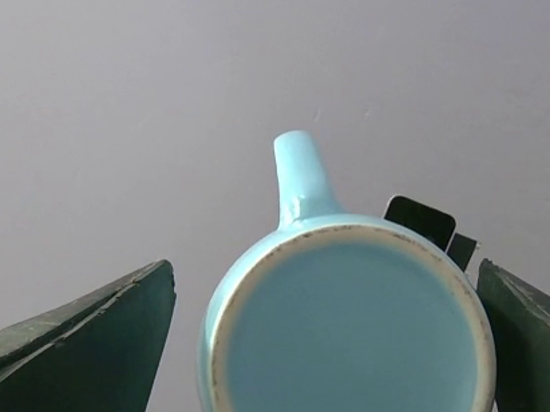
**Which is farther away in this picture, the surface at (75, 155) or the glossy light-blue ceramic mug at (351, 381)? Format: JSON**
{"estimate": "surface at (75, 155)"}

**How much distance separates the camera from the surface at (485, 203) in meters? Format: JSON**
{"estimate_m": 0.571}

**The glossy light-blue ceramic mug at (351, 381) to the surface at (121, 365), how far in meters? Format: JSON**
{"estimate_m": 0.052}

